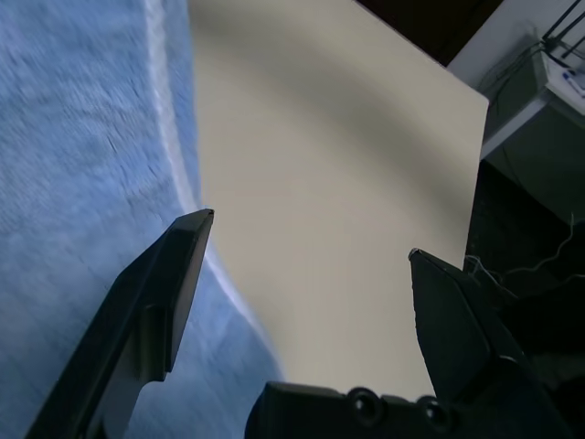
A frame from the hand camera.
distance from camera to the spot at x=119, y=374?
2.6 in
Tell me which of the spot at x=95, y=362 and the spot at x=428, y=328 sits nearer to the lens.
the spot at x=95, y=362
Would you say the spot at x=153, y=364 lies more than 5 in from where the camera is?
no
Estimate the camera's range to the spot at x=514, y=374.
3.0 in
